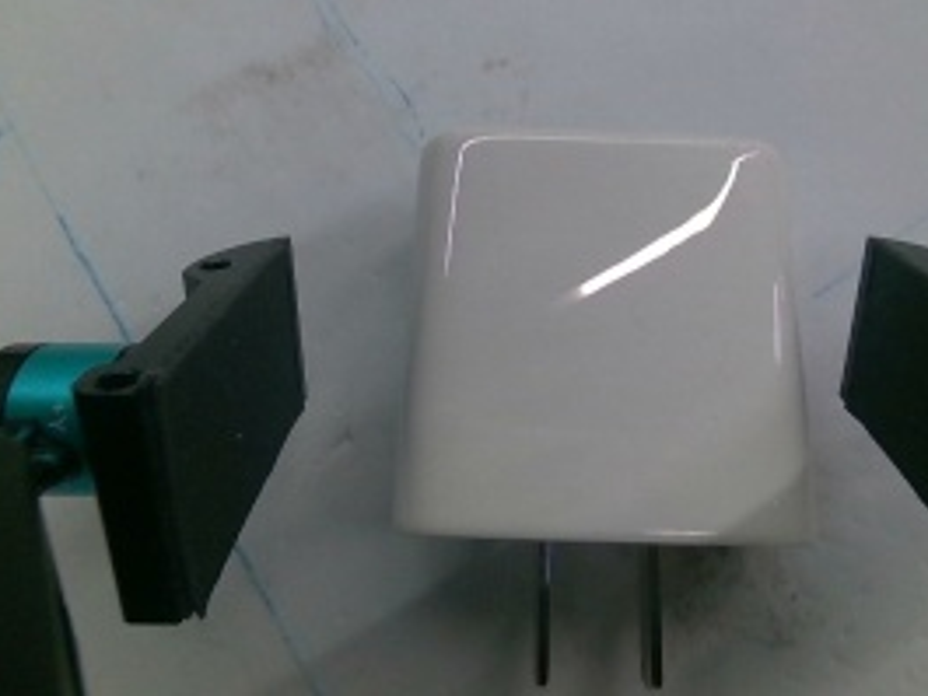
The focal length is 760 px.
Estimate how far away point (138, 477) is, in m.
0.06
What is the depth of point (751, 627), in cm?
10.2
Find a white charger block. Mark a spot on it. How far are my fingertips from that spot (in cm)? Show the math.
Where the fingertips would meet: at (573, 326), depth ≈ 11.4 cm
White charger block: at (607, 424), depth ≈ 8.3 cm
Forward = object depth - fingertip depth = 8.3 - 11.4 = -3.1 cm
Right of the fingertips ≈ 0.1 cm
Down from the fingertips ≈ 0.9 cm
Distance = √(forward² + right² + down²) = √((-3.1)² + 0.1² + 0.9²) = 3.2 cm
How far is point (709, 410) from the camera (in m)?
0.08
